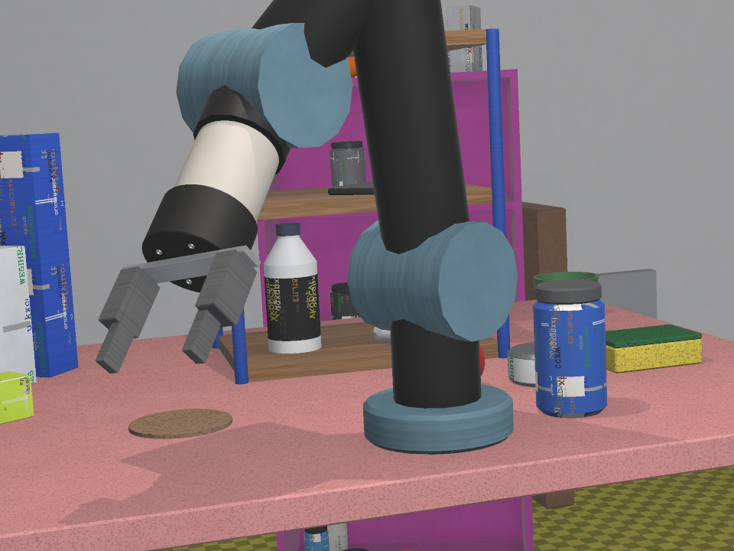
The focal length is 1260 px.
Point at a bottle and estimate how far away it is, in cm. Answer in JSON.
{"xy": [291, 294], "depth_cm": 149.9}
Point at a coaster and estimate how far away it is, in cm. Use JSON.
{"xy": [180, 423], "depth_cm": 124.6}
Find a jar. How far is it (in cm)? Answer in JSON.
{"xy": [569, 348], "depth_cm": 119.1}
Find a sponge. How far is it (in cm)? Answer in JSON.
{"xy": [651, 348], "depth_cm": 139.3}
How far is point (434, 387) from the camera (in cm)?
112.4
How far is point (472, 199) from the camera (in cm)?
147.2
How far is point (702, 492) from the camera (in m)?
3.73
